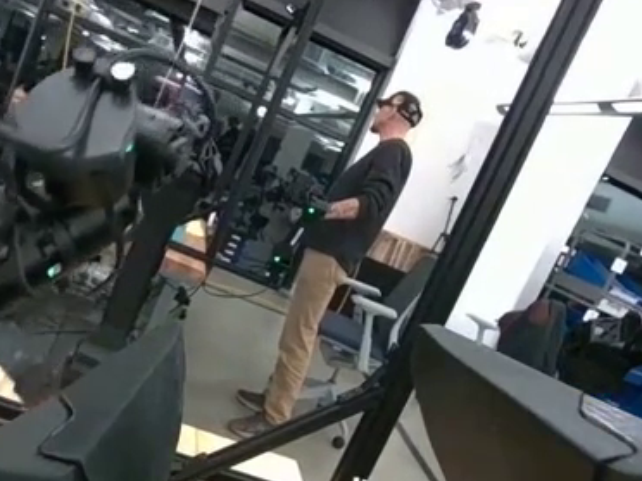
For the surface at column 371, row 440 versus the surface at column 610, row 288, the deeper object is the surface at column 610, row 288.
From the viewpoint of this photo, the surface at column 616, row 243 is four hundred seventy-seven centimetres away.
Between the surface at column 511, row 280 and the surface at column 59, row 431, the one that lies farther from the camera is the surface at column 511, row 280.
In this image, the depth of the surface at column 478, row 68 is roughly four hundred sixty-seven centimetres.
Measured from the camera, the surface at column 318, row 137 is four hundred eighty-one centimetres away.
